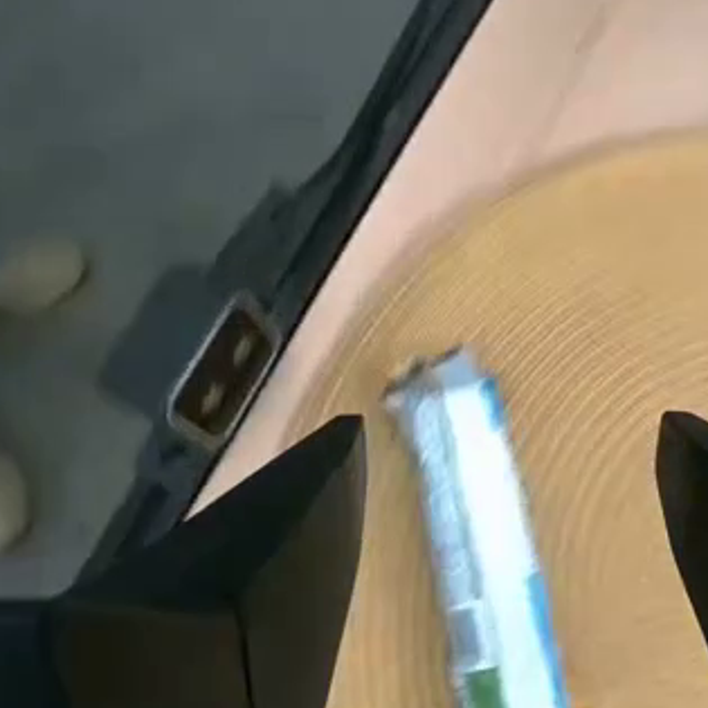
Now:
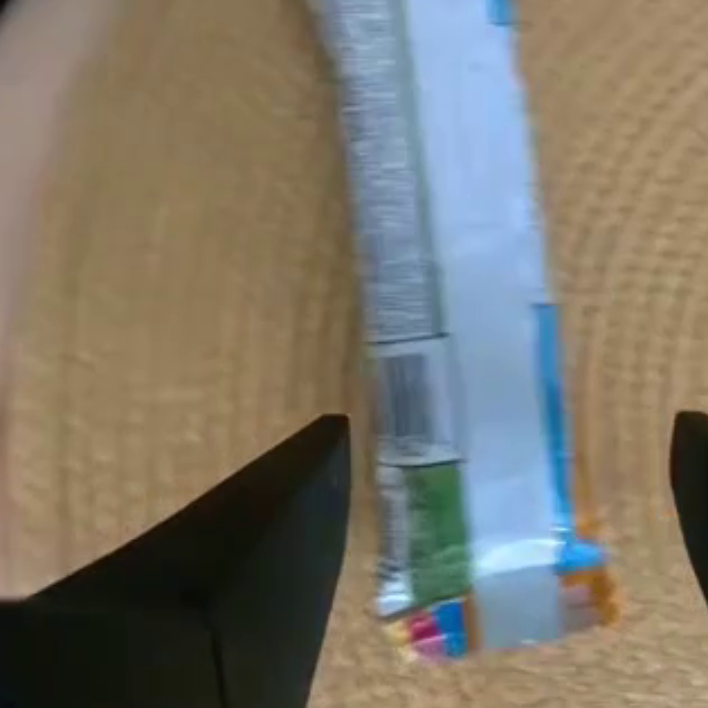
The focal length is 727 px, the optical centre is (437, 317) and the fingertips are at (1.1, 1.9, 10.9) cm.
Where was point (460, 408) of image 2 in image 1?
[499, 645]
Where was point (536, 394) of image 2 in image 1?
[534, 628]
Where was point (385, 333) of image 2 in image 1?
[451, 599]
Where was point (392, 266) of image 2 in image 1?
[452, 562]
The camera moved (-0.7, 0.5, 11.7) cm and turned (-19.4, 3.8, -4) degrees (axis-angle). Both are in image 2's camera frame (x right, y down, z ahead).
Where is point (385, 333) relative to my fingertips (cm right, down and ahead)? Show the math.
In image 1: (451, 599)
Lens distortion: small
Without the rotation = (451, 599) rotated by (19.4, -3.8, 4) degrees = (393, 339)
Disparity in x = 393 - 385 = 8 px, too small to triangulate
Estimated depth ≈ 11.0 cm
Right of the camera = (x - centre x) · depth / focal length = (385 - 437) · 11.0 / 727 = -0.8 cm
Down from the camera = (y - centre y) · depth / focal length = (333 - 317) · 11.0 / 727 = 0.2 cm
Offset = (right, down, depth) - fingertips = (-0.8, 0.2, 11.0) - (1.1, 1.9, 10.9) = (-1.9, -1.7, 0.1) cm
Would the fingertips close on that exact spot? maybe
